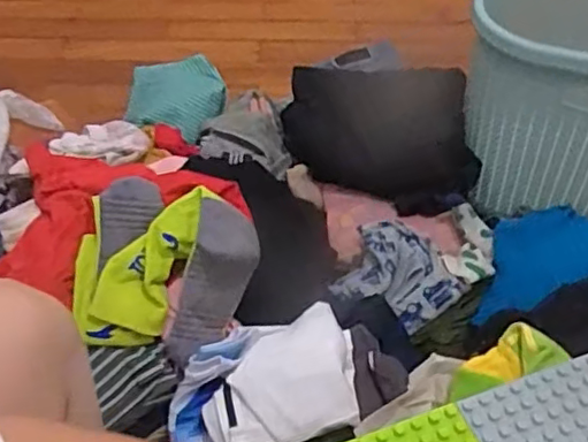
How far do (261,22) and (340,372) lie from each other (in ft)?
3.586

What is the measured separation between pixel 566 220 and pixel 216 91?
669 millimetres

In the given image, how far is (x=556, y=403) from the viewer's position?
0.585 m

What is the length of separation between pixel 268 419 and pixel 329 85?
23.29 inches

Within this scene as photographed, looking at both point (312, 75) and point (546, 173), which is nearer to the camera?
point (546, 173)

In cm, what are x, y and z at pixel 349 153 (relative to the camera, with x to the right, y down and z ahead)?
(9.1, -11.1, 112.7)

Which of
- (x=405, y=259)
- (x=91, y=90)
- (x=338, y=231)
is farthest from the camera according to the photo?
(x=91, y=90)

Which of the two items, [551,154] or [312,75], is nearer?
[551,154]

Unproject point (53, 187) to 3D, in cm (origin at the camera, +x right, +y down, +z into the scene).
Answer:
(-31.6, -4.5, 90.7)

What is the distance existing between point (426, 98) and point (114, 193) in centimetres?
52.5

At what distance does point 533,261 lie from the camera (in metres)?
0.923

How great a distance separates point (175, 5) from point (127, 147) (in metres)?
0.808

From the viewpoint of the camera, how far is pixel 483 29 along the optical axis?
36.97 inches

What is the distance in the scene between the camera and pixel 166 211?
816 mm

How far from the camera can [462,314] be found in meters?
0.938

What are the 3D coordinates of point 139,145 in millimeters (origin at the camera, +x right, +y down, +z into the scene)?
(-237, -116, 1061)

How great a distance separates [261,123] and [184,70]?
265 mm

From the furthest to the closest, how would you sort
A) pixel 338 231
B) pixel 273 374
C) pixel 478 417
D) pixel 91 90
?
1. pixel 91 90
2. pixel 338 231
3. pixel 273 374
4. pixel 478 417

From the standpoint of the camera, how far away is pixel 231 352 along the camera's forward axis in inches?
31.88

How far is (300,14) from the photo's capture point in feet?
5.606

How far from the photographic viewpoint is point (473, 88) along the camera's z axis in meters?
1.030

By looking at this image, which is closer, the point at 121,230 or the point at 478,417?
the point at 478,417

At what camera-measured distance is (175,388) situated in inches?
32.02
